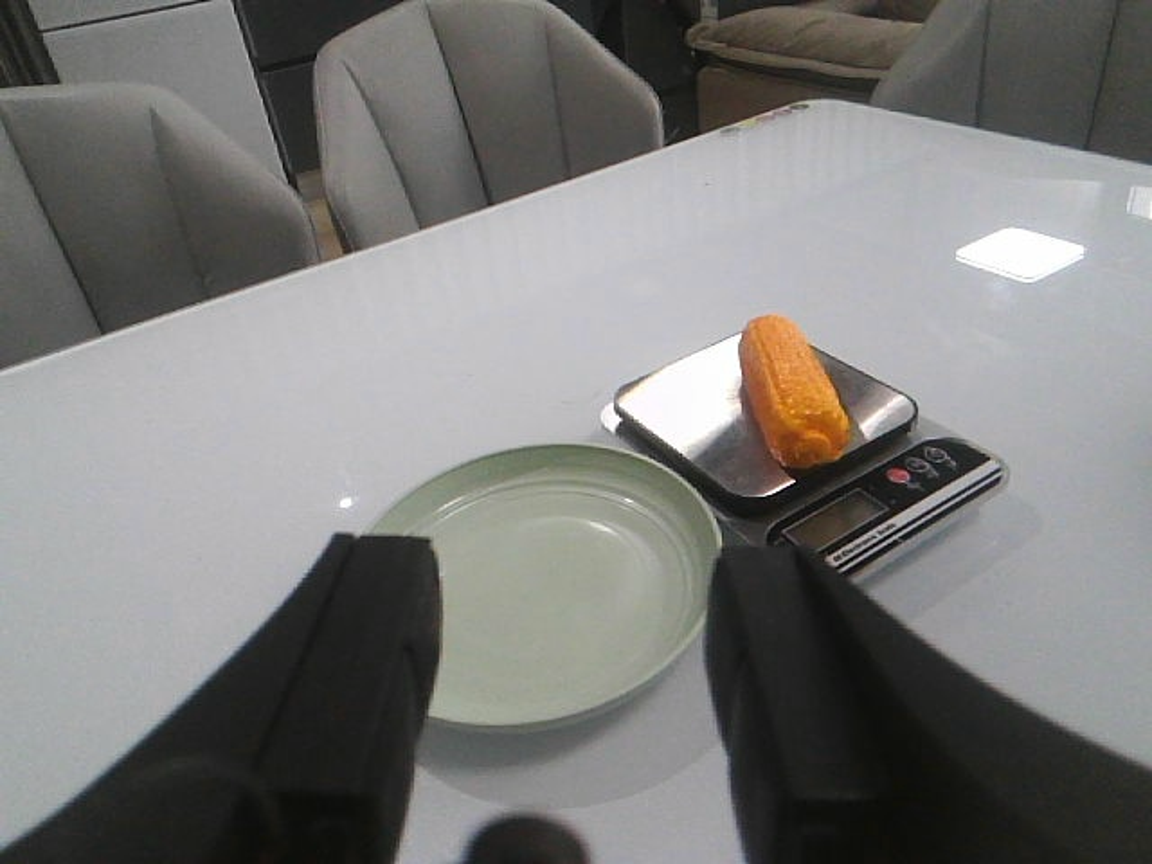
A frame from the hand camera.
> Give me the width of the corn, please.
roughly 1.8 inches
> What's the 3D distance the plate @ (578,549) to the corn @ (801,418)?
roughly 5.5 inches
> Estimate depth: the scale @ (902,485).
roughly 18.7 inches
